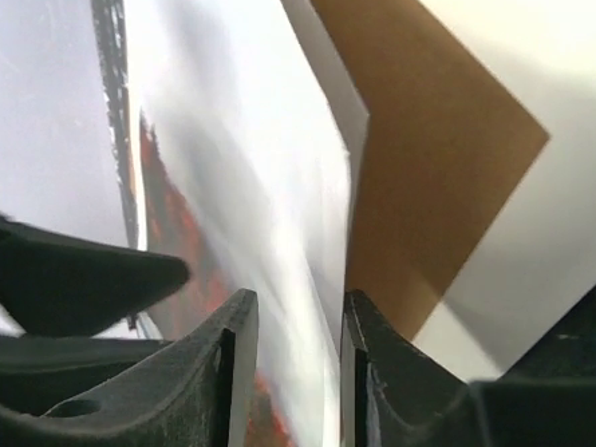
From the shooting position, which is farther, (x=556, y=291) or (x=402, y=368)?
(x=556, y=291)

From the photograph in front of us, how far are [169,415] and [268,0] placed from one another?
5.65 inches

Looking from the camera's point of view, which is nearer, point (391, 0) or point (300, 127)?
point (391, 0)

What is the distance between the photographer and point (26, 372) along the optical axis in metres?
0.167

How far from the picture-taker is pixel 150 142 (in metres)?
0.395

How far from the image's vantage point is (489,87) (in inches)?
4.68

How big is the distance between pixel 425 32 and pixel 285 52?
0.209 feet

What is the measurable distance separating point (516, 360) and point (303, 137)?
9.7cm

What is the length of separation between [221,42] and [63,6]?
32.0cm

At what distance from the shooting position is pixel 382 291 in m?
0.178

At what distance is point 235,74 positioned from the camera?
228 mm

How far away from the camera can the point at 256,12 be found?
0.644 ft

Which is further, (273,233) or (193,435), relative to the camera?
(273,233)

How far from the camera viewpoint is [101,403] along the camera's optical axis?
0.251 feet

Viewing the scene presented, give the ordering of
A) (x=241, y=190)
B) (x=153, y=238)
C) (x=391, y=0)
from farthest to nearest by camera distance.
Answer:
(x=153, y=238) → (x=241, y=190) → (x=391, y=0)

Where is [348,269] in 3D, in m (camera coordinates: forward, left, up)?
(0.193, -0.017, -0.015)

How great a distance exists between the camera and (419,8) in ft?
0.431

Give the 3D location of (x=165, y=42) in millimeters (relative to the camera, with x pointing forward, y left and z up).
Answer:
(303, 68, 93)

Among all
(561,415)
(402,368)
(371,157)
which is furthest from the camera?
(371,157)

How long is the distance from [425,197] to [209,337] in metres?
0.068

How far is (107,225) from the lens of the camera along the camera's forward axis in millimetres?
625

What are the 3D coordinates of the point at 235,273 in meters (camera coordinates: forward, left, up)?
(0.300, 0.032, -0.026)

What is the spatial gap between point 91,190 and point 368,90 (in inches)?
19.37
